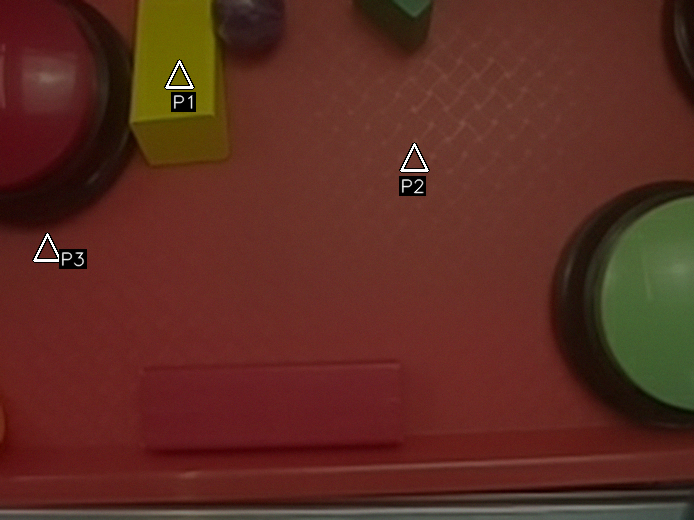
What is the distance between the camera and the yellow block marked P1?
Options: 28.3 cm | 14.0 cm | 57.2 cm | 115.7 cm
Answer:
28.3 cm
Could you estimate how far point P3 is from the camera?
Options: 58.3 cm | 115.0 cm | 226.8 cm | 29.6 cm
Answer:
29.6 cm
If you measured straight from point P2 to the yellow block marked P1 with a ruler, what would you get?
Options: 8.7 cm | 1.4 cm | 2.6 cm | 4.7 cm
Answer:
8.7 cm
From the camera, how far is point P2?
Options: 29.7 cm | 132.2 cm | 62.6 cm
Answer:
29.7 cm
